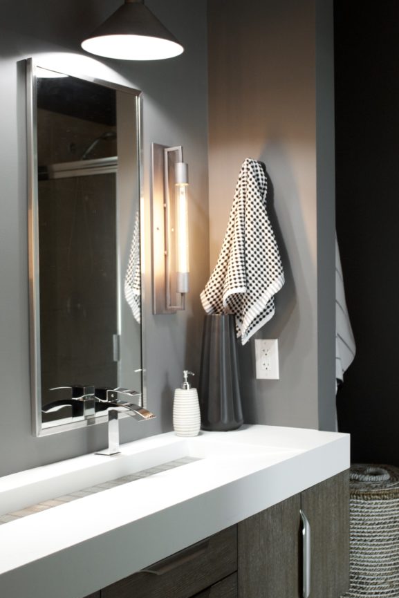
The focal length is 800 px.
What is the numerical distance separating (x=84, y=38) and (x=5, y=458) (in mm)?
1099

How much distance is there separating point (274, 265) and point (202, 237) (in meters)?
0.32

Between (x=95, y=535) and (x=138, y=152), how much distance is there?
1.20 meters

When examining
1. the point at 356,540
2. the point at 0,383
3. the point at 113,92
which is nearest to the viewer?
the point at 0,383

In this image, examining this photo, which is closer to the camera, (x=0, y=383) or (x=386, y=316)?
(x=0, y=383)

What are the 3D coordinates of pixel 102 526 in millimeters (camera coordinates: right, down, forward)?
(-180, 422, 1485)

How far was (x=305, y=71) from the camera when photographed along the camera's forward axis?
2.42m

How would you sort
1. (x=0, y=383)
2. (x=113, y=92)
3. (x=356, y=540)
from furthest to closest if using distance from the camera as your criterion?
(x=356, y=540), (x=113, y=92), (x=0, y=383)

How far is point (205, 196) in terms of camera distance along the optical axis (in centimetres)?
261

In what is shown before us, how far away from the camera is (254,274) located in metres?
2.41

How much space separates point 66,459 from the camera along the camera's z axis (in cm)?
202

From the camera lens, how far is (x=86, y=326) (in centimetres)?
208

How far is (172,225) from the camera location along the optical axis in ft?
8.00

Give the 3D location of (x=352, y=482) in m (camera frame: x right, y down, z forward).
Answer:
(0.55, 0.66, 2.87)

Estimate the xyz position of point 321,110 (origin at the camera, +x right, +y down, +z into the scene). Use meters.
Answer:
(0.37, -0.57, 2.43)

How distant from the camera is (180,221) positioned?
2378 millimetres

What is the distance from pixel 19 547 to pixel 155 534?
0.98ft

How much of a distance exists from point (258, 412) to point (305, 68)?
1.07 metres

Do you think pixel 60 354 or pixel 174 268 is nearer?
pixel 60 354

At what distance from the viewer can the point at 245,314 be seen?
7.92 feet

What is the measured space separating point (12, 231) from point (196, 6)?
1.14m

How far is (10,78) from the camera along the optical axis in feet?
6.13
